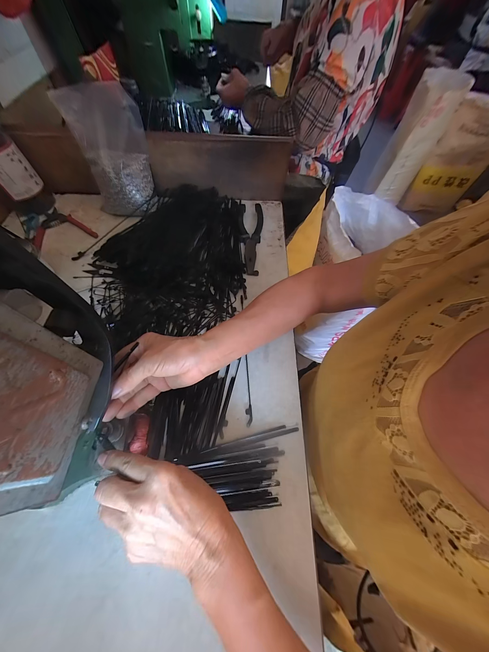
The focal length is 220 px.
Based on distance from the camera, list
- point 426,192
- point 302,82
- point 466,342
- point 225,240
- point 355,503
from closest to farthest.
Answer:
point 466,342 < point 355,503 < point 225,240 < point 302,82 < point 426,192

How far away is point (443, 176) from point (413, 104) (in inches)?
22.57

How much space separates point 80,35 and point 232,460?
1077 mm

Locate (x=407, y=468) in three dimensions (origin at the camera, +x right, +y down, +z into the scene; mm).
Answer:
(126, 111, 172)

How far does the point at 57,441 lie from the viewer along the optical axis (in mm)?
133

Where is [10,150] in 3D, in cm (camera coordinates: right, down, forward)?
(-42.3, -31.6, 40.1)

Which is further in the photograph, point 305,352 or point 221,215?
point 305,352

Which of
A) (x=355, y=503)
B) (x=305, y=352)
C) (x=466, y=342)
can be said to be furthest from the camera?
(x=305, y=352)

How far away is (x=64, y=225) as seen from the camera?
1.541 feet

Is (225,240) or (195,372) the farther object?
(225,240)

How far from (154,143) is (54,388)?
0.50 metres

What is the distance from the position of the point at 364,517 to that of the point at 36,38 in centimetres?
113.7

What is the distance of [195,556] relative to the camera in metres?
0.17

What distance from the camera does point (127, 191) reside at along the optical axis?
0.44m

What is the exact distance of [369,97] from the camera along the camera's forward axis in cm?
58.5

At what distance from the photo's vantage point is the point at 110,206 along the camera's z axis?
470 millimetres

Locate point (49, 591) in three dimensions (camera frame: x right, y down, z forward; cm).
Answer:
(-19.5, 26.5, 22.2)

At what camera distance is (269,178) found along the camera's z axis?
0.47 metres

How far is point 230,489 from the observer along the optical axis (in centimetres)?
25.4

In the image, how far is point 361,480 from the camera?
199mm

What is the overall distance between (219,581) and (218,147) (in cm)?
60.3

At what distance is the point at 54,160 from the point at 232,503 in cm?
68.8

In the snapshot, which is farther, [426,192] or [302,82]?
[426,192]
